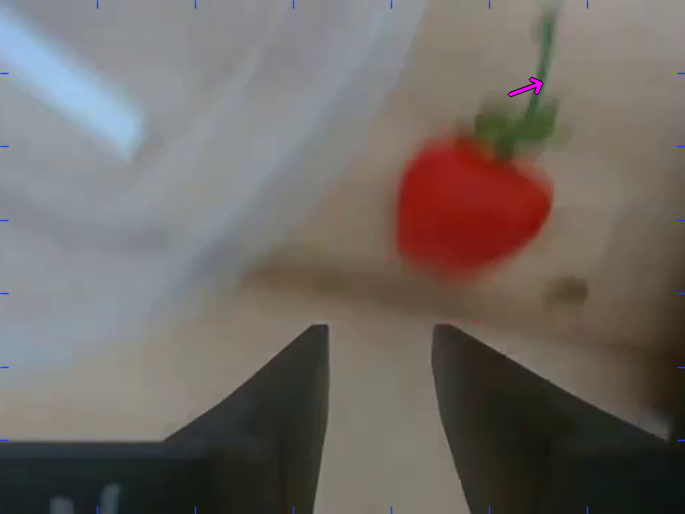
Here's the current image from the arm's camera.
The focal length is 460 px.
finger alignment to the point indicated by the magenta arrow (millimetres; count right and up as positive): [49, 56]
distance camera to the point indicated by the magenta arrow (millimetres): 139
